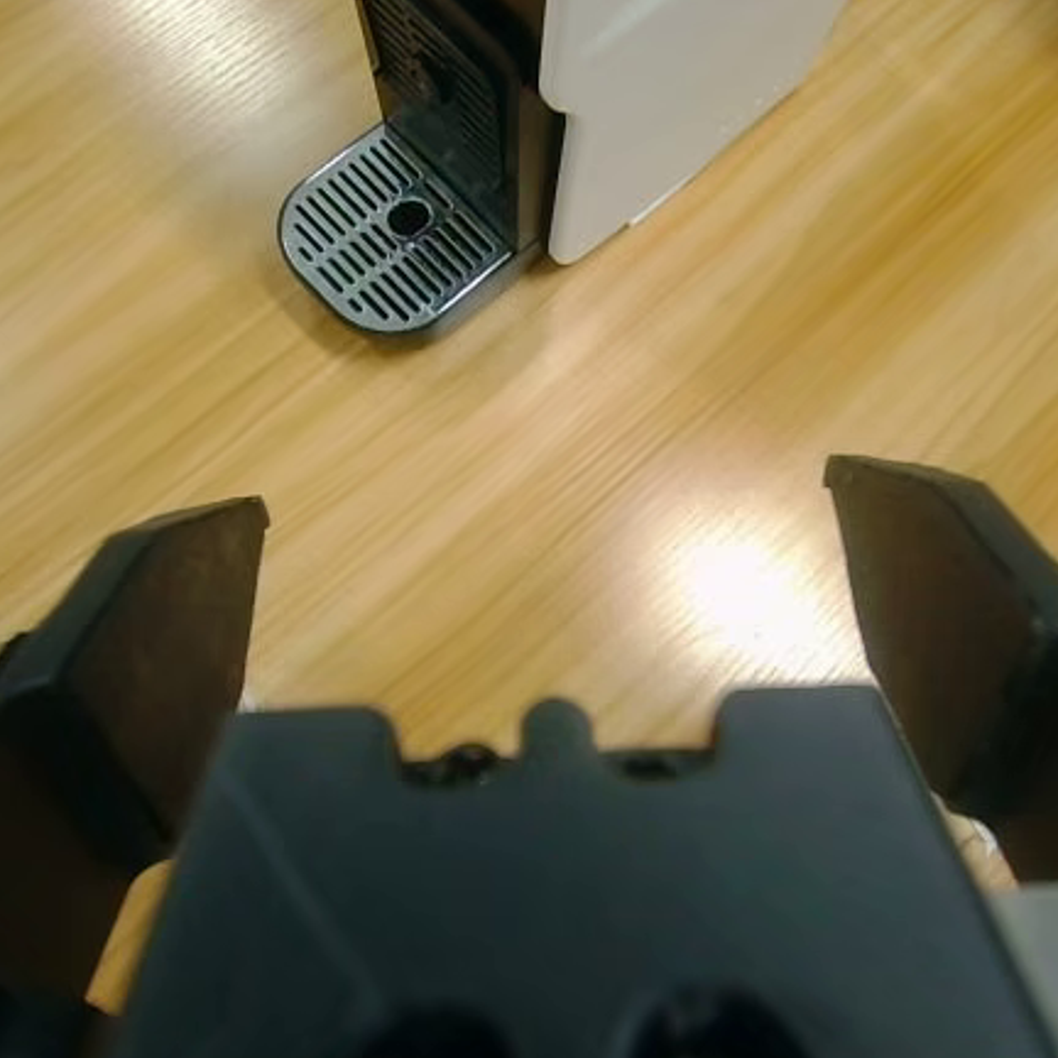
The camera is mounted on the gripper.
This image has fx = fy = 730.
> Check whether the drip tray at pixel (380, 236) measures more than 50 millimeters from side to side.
Yes
